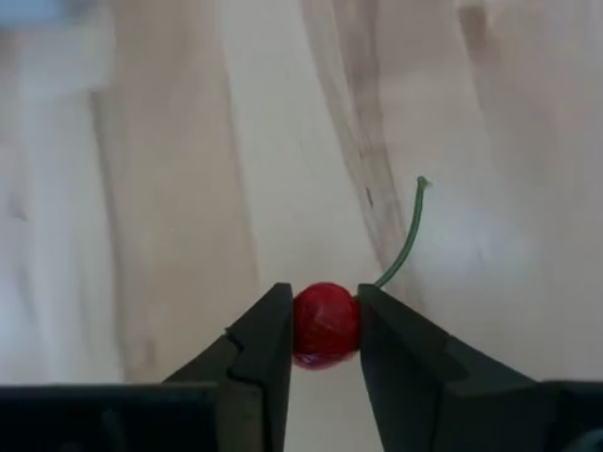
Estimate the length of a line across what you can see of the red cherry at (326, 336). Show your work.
Physical size: about 2.2 cm
Endpoints: (326, 283), (326, 367)
Size in the image = 367 - 283 = 84 px
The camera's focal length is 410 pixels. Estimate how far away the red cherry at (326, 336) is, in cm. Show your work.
Distance from the camera = focal length * physical size / size in the image = 410 * 2.2 / 84 = 10.7 cm
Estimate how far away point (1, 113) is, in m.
0.17
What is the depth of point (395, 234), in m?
0.14
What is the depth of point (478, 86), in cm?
14.6
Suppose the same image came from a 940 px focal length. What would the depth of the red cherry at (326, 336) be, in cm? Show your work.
Distance from the camera = focal length * physical size / size in the image = 940 * 2.2 / 84 = 24.6 cm
